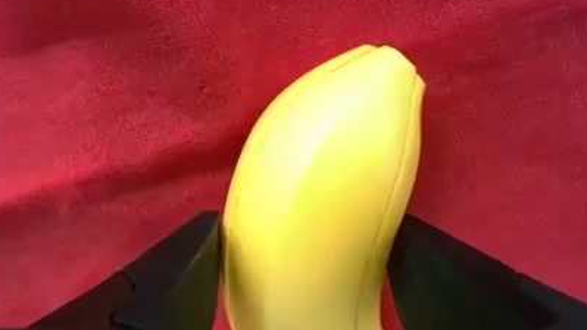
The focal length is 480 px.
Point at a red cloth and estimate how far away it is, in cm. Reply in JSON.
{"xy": [56, 33], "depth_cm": 10.2}
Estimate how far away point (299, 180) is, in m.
0.088
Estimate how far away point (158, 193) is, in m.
0.116
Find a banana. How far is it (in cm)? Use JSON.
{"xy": [328, 161], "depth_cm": 8.8}
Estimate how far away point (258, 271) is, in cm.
9.3
